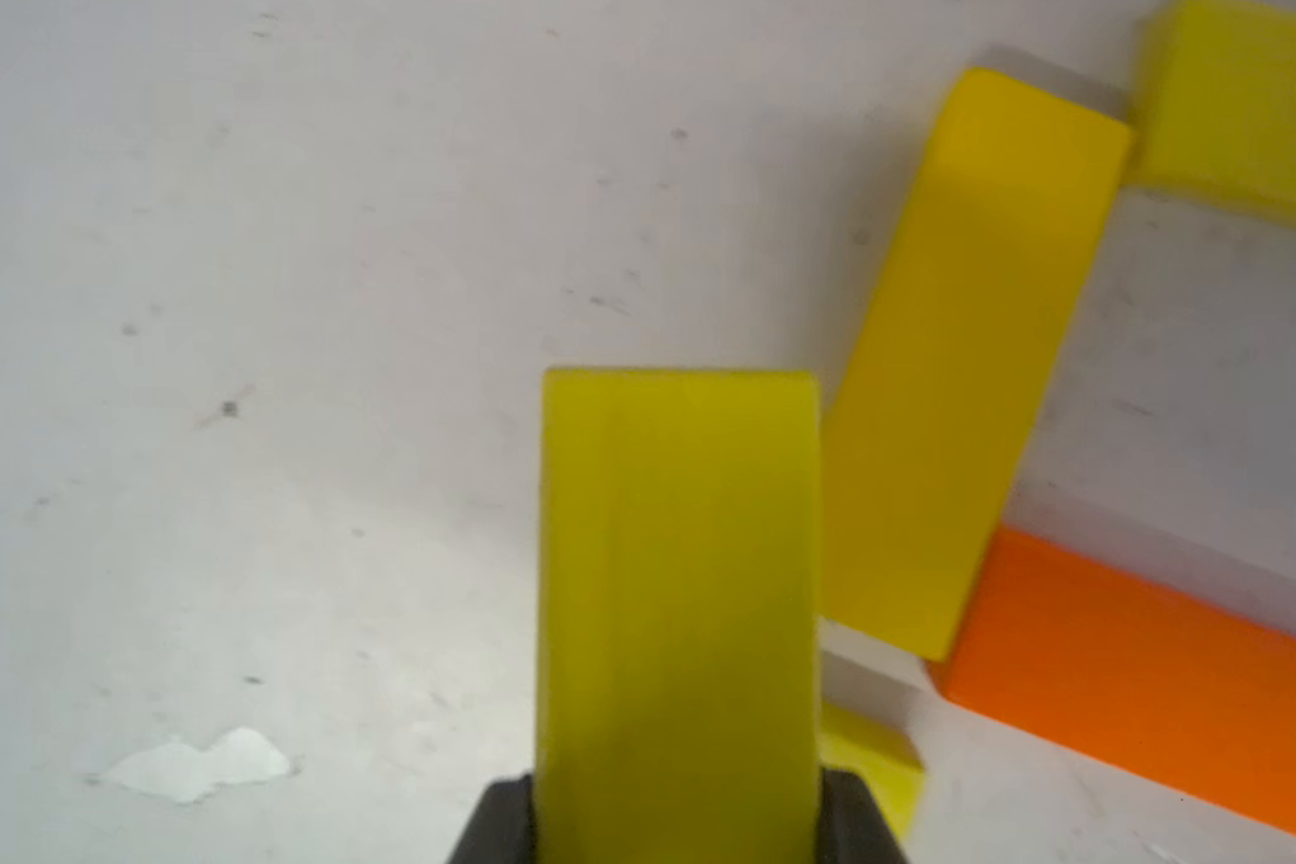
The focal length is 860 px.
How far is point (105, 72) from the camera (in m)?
0.162
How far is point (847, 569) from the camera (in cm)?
14.4
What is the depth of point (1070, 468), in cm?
15.7
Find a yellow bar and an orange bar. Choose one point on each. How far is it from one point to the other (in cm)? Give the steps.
Yellow bar: pixel (962, 359), depth: about 14.3 cm
Orange bar: pixel (1216, 702), depth: about 14.3 cm
Offset in the image plane: about 6.8 cm
Depth offset = 14.3 - 14.3 = 0.0 cm
Total distance = sqrt(offset in the image plane^2 + depth offset^2) = sqrt(6.8^2 + 0.0^2) = 6.8 cm
